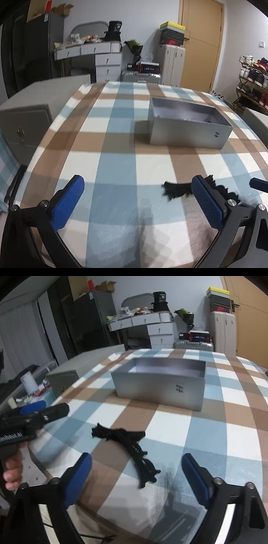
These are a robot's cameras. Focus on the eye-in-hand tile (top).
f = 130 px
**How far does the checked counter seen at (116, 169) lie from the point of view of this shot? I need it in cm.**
20.0 cm

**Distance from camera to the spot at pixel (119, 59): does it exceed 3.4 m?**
No

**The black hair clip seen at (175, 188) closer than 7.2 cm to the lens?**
No

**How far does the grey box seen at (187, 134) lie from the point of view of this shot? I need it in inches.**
9.0 in

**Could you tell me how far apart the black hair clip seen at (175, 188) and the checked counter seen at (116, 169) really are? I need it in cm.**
9.8 cm

